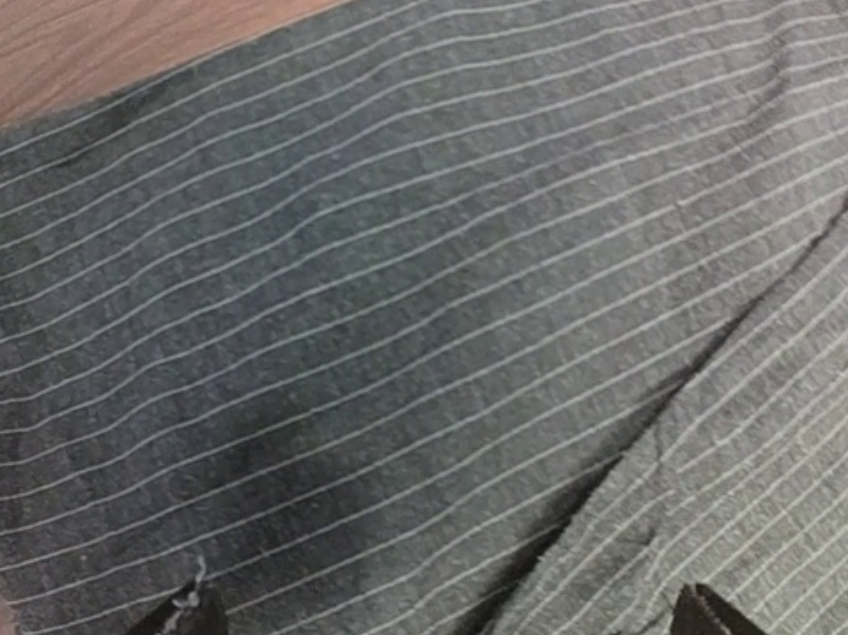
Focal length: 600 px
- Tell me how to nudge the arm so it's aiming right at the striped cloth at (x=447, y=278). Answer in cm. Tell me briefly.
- It needs 0.1 cm to the left and 1.7 cm up.
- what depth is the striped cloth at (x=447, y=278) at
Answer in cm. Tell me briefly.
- I'd say 19.5 cm.
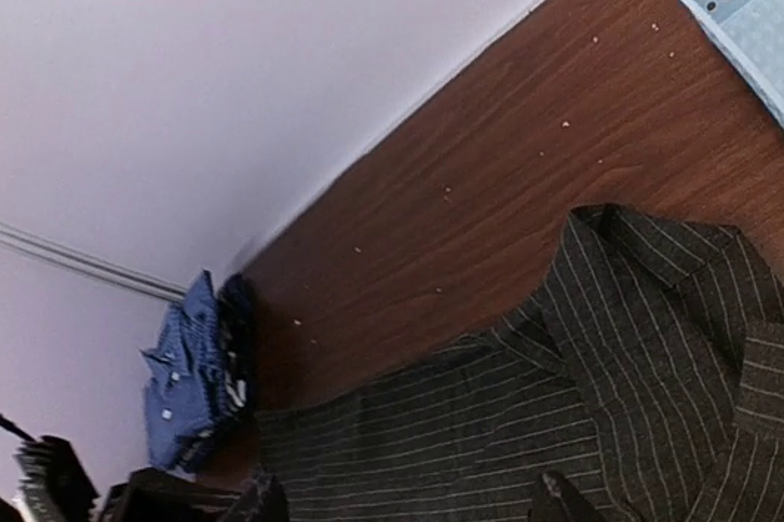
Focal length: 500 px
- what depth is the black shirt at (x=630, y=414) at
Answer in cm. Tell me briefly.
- I'd say 25.8 cm.
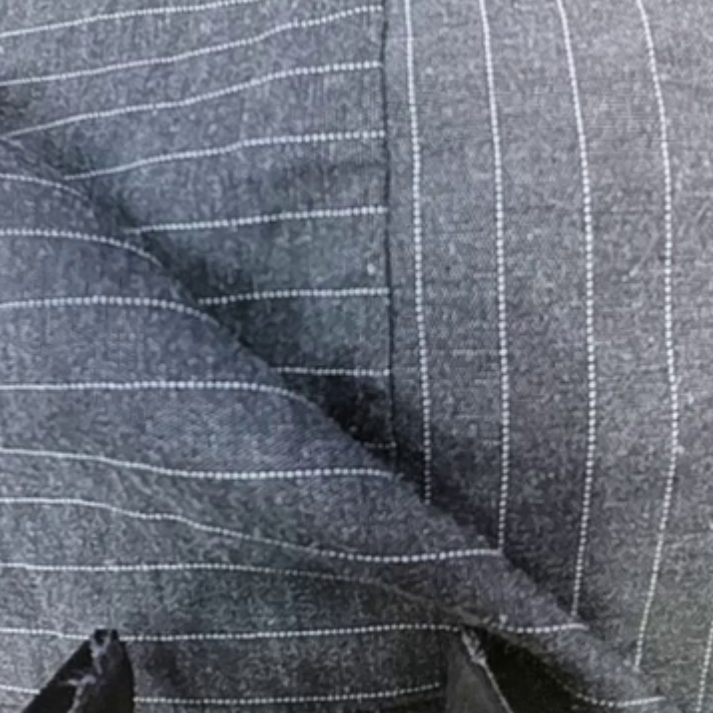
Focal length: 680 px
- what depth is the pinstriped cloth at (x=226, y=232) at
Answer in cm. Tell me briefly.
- I'd say 10.5 cm.
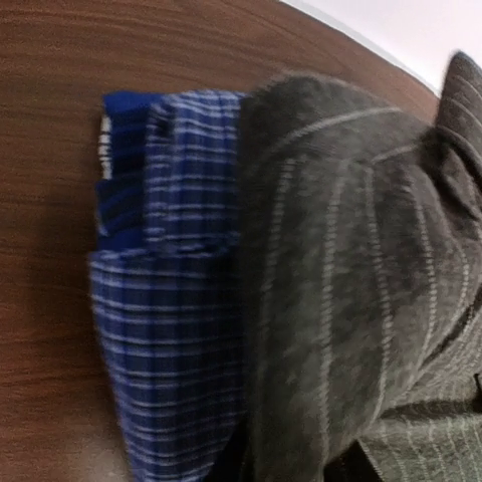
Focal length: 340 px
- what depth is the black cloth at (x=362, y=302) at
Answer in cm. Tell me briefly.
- I'd say 7.3 cm.
